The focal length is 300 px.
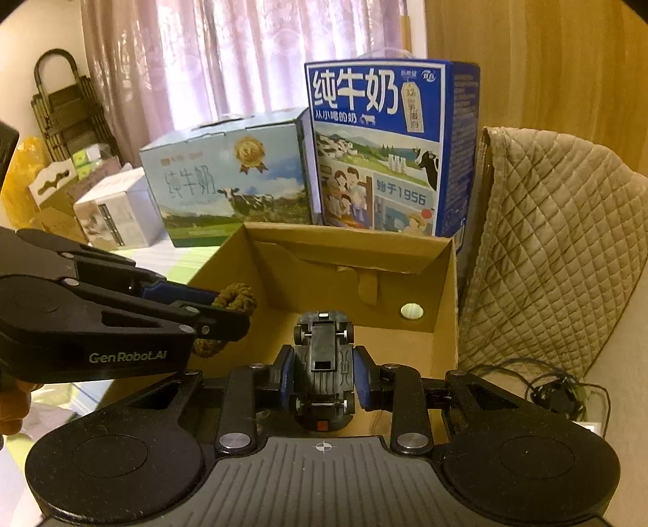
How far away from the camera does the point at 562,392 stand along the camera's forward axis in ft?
1.645

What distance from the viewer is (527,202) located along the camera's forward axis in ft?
1.245

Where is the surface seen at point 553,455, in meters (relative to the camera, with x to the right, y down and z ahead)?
(0.049, 0.037, 0.042)

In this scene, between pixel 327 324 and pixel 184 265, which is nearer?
pixel 327 324

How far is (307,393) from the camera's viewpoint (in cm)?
12.7

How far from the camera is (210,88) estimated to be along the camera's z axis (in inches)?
46.14

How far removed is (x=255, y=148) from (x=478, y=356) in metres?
0.579

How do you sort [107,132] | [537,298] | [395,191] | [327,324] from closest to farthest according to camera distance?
[327,324]
[395,191]
[537,298]
[107,132]

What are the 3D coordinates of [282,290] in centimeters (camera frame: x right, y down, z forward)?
(-4.8, 1.1, 35.6)

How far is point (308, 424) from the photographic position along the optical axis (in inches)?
4.83

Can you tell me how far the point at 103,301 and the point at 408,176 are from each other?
1.105ft

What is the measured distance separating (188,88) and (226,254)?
4.677ft

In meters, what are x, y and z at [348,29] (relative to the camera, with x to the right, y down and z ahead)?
(0.101, -1.009, 0.905)

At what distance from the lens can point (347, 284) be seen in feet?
1.029

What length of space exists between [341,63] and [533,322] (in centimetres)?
56.1

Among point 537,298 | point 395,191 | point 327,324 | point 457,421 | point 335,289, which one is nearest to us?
point 457,421

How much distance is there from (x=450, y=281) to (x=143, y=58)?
1.805 metres

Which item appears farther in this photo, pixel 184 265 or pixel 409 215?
pixel 184 265

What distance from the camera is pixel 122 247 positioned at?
0.547 meters

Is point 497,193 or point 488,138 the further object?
point 497,193

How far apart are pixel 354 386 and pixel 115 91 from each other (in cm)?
207.3

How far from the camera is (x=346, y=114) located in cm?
35.4

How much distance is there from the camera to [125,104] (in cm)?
129.3
